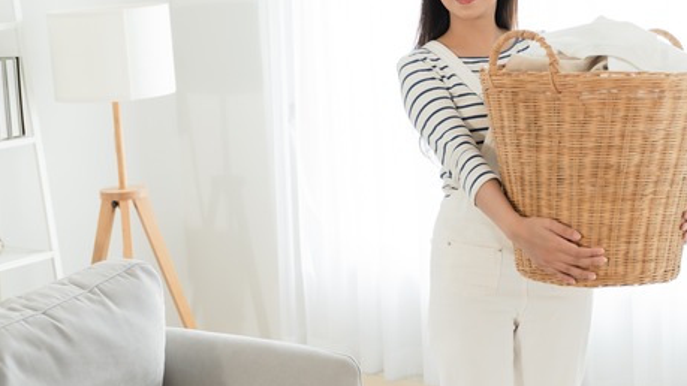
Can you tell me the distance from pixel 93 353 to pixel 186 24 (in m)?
2.41

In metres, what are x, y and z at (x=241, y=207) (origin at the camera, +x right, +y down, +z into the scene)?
(-0.38, 0.05, 4.44)

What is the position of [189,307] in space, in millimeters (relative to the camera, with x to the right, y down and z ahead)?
(-557, 414, 4318)

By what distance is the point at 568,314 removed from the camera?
239cm

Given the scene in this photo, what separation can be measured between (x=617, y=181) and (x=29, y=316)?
42.9 inches

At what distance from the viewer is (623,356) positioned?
11.8 feet

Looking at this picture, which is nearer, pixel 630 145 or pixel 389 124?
pixel 630 145

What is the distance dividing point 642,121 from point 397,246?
1.97 m

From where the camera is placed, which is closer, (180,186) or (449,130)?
(449,130)

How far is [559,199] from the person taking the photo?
6.98 ft

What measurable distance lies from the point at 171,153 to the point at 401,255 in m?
1.09

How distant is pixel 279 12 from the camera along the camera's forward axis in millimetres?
4101

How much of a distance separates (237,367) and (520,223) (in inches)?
24.7

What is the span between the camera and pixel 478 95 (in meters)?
2.36

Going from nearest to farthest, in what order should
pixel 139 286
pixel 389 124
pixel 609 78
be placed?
1. pixel 609 78
2. pixel 139 286
3. pixel 389 124

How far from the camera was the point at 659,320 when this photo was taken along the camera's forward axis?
350 centimetres

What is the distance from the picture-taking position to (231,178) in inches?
175

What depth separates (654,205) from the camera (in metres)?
2.12

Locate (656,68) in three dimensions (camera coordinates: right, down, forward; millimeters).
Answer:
(524, -210, 2060)

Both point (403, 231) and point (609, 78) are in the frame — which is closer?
point (609, 78)

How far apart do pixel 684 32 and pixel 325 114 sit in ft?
4.04

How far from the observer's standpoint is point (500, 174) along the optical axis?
2.23 m

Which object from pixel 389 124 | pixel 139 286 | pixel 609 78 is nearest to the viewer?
pixel 609 78
